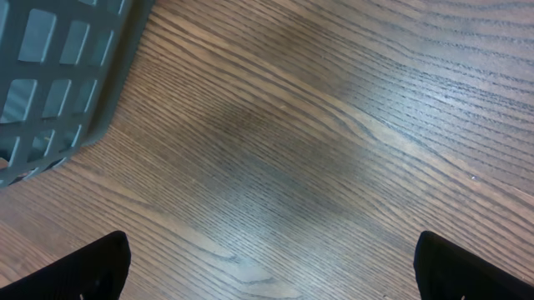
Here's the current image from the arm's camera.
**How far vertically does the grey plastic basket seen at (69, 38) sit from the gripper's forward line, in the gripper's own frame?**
Up 6.2 cm.

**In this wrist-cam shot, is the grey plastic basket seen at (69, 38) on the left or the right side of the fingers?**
Left.

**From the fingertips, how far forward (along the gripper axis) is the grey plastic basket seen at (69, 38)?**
Approx. 10.4 cm.

